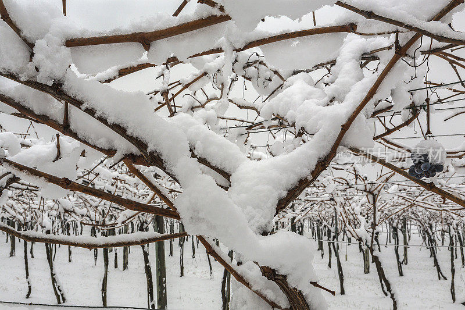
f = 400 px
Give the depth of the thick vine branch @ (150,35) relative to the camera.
87.0 centimetres.
